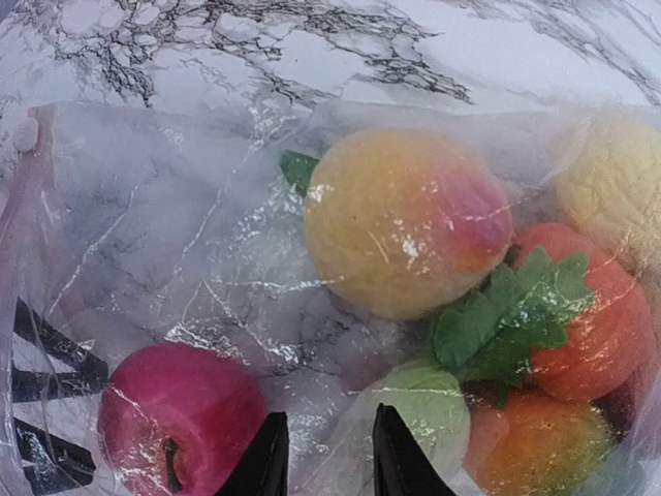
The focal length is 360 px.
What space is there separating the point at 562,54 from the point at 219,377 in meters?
0.290

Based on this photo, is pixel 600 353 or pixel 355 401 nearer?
pixel 600 353

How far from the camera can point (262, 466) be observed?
65 millimetres

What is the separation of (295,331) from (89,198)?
0.158 m

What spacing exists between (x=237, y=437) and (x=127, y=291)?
12.2 cm

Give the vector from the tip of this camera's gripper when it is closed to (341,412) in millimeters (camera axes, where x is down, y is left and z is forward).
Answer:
(32, -7, 70)

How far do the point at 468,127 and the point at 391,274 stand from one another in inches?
4.91

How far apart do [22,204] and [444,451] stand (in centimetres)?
30.4

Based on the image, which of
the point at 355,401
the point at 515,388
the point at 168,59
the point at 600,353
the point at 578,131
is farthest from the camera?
the point at 168,59

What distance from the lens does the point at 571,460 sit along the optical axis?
0.099 metres

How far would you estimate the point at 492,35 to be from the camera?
0.649ft

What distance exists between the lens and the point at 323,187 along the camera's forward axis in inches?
4.75

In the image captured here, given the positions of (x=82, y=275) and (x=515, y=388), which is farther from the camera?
(x=82, y=275)

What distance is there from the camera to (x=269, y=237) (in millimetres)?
183

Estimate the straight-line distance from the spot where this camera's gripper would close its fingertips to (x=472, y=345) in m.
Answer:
0.055

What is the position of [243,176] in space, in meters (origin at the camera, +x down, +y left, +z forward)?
(-0.038, 0.044, 0.190)

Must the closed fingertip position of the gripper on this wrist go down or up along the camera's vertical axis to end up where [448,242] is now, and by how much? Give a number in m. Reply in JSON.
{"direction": "up", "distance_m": 0.052}

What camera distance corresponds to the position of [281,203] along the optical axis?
0.186 metres

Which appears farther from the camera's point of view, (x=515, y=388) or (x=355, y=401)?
(x=355, y=401)

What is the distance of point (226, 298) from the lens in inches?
7.02

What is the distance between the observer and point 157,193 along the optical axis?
0.630 ft

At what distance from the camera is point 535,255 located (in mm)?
106

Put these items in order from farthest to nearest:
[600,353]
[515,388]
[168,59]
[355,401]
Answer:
[168,59], [355,401], [515,388], [600,353]

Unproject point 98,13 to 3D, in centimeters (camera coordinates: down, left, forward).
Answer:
(-21.2, 20.6, 23.3)

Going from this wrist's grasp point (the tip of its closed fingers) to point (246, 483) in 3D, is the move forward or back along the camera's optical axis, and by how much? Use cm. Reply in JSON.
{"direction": "back", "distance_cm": 3.5}

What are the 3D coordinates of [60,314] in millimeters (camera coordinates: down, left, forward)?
(45, 169, 183)

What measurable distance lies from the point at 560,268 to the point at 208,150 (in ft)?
0.605
